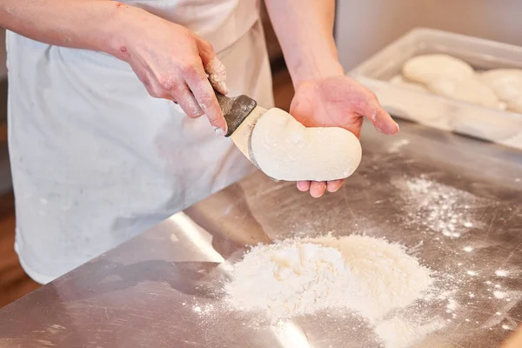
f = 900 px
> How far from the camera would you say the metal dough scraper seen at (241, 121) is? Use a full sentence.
The metal dough scraper seen at (241, 121) is at a depth of 117 centimeters.
